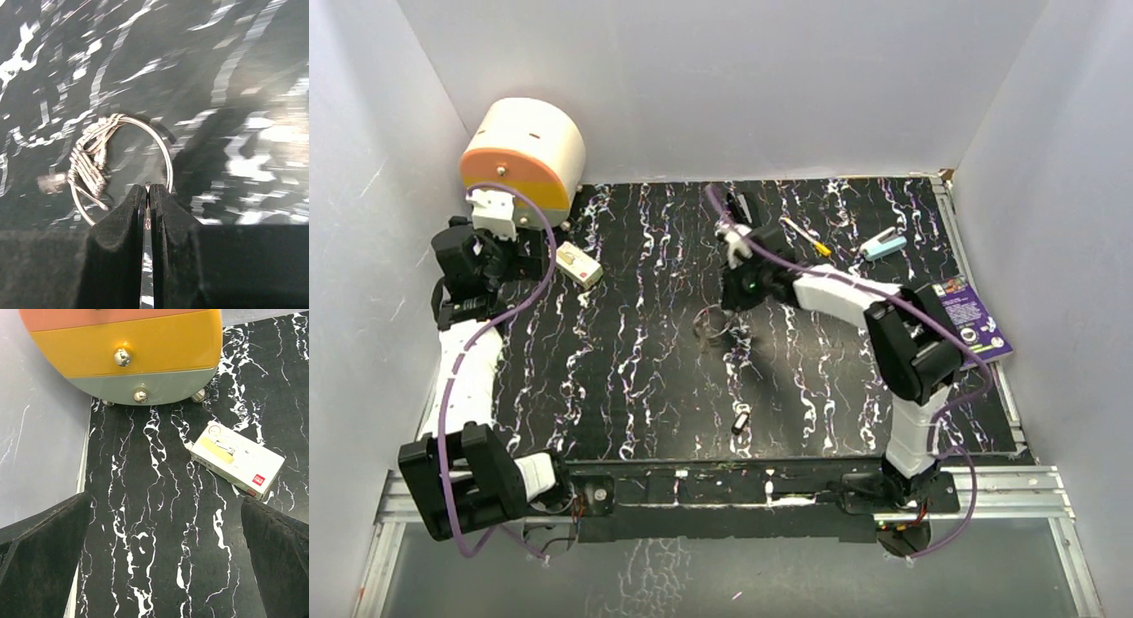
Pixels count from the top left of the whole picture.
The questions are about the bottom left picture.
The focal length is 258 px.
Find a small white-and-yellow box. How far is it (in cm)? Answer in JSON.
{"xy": [237, 459], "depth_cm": 33.6}
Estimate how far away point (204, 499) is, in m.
0.363
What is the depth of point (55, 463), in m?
0.395
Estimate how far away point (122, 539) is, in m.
0.370
